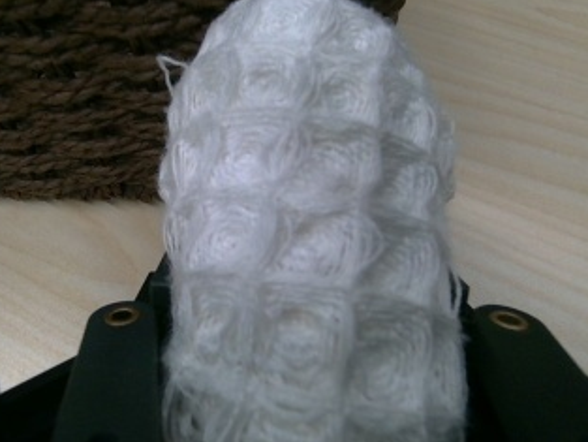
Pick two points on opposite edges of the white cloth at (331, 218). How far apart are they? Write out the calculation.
True size: about 4.9 cm
Endpoints: (166, 221), (444, 216)
Size in the image = sqrt((444 - 166)^2 + (221 - 216)^2) = 278 px
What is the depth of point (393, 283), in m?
0.063
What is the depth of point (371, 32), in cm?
7.0
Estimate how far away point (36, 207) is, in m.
0.157
